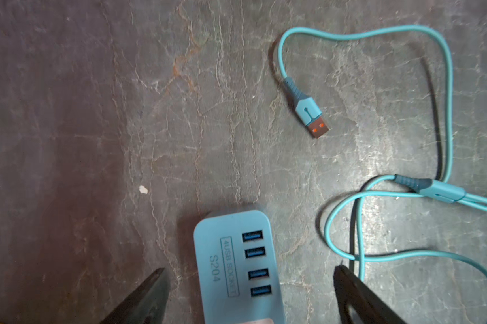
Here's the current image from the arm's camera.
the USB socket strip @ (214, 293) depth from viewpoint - 11.7 centimeters.
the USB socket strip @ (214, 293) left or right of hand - Left.
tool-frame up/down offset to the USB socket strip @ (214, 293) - Down: 2.9 centimeters.
